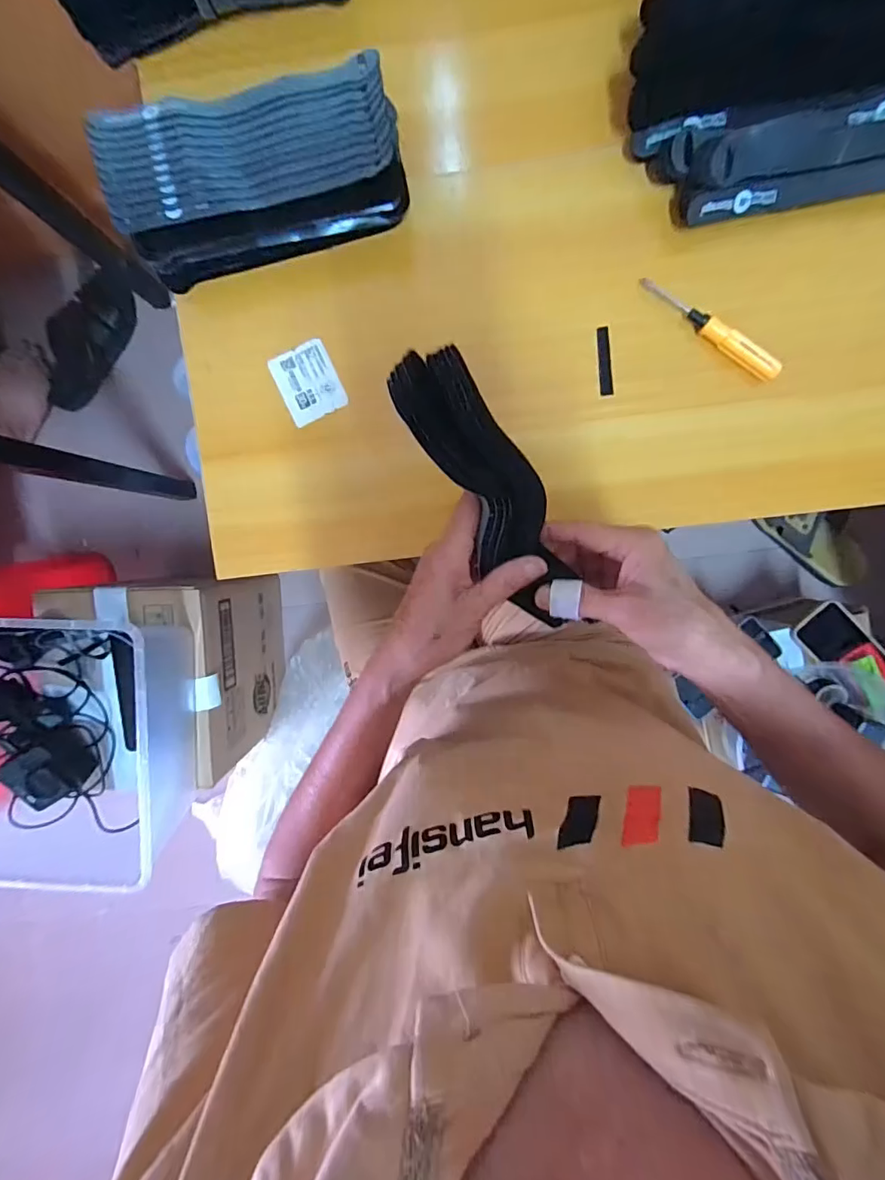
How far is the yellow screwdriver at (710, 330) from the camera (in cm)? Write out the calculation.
Opposite edges: (641, 279), (777, 376)
Physical size across the view ≈ 13.1 cm
Apparent size = √((777 - 641)² + (376 - 279)²) = 167 px
Focal length ≈ 480 px
Distance from the camera = focal length × physical size / apparent size = 480 × 13.1 / 167 = 37.7 cm
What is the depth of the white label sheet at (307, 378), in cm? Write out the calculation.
Opposite edges: (291, 349), (325, 416)
Physical size across the view ≈ 6.3 cm
Apparent size = √((325 - 291)² + (416 - 349)²) = 75 px
Distance from the camera = focal length × physical size / apparent size = 480 × 6.3 / 75 = 40.3 cm
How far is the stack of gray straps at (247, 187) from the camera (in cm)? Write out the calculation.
Opposite edges: (106, 206), (398, 139)
Physical size across the view ≈ 22.0 cm
Apparent size = √((398 - 106)² + (206 - 139)²) = 300 px
Distance from the camera = focal length × physical size / apparent size = 480 × 22.0 / 300 = 35.2 cm
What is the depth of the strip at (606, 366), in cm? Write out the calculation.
Opposite edges: (601, 326), (607, 397)
Physical size across the view ≈ 5.8 cm
Apparent size = √((607 - 601)² + (397 - 326)²) = 71 px
Distance from the camera = focal length × physical size / apparent size = 480 × 5.8 / 71 = 39.2 cm
